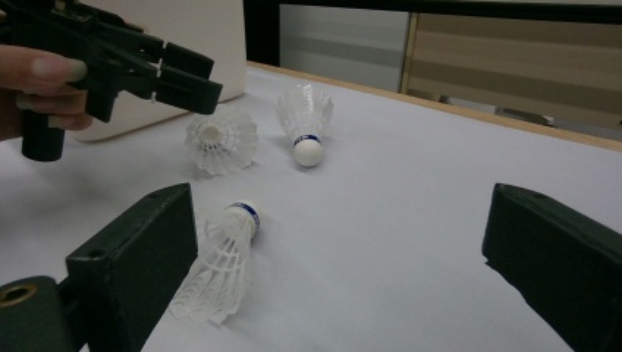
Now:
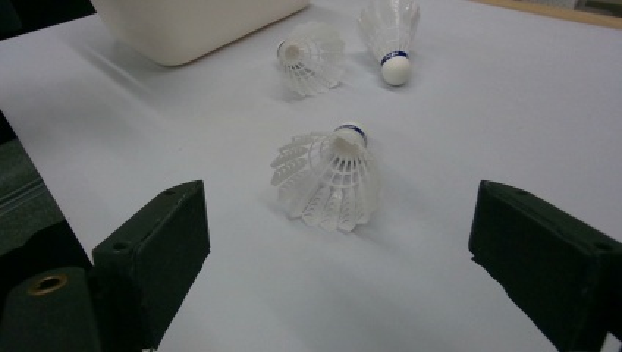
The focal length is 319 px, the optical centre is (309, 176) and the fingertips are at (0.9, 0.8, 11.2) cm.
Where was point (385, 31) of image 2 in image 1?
[298, 117]
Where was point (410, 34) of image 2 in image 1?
[321, 120]
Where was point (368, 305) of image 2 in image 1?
out of view
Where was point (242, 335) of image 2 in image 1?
out of view
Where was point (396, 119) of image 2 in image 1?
[302, 199]
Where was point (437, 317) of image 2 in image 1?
out of view
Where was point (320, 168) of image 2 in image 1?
[206, 249]
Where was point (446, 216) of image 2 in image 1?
[334, 302]
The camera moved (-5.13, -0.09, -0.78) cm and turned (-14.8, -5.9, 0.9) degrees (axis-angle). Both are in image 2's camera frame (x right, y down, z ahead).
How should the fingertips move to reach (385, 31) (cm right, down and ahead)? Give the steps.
Same point in image 1: (298, 117)
Lens distortion: small
Without the rotation = (298, 117) rotated by (14.8, 5.9, -0.9) degrees = (330, 25)
Disparity in x = 330 - 385 = -55 px
Pixels from centre = 330 - 309 = 21 px
Depth = (focal length * move right - pixels from centre * move ahead) / disparity = (319 * (-5.13) - 21 * (-0.78)) / (-55) = (-1636.47 - (-16.38)) / (-55) = -1620.09 / (-55) = 29.5 cm
Right of the camera = (x - centre x) * depth / focal length = (385 - 309) * 29.5 / 319 = 7.0 cm
Down from the camera = (y - centre y) * depth / focal length = (31 - 176) * 29.5 / 319 = -13.4 cm
Offset = (right, down, depth) - fingertips = (7.0, -13.4, 29.5) - (0.9, 0.8, 11.2) = (6.1, -14.2, 18.3) cm
Is that point where the fingertips would close? no
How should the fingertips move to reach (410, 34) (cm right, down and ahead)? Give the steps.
Same point in image 1: (321, 120)
Lens distortion: small
Without the rotation = (321, 120) rotated by (14.8, 5.9, -0.9) degrees = (355, 27)
Disparity in x = 355 - 410 = -55 px
Pixels from centre = 355 - 309 = 46 px
Depth = (focal length * move right - pixels from centre * move ahead) / disparity = (319 * (-5.13) - 46 * (-0.78)) / (-55) = (-1636.47 - (-35.88)) / (-55) = -1600.59 / (-55) = 29.1 cm
Right of the camera = (x - centre x) * depth / focal length = (410 - 309) * 29.1 / 319 = 9.2 cm
Down from the camera = (y - centre y) * depth / focal length = (34 - 176) * 29.1 / 319 = -13.0 cm
Offset = (right, down, depth) - fingertips = (9.2, -13.0, 29.1) - (0.9, 0.8, 11.2) = (8.3, -13.8, 17.9) cm
Is that point where the fingertips would close? no
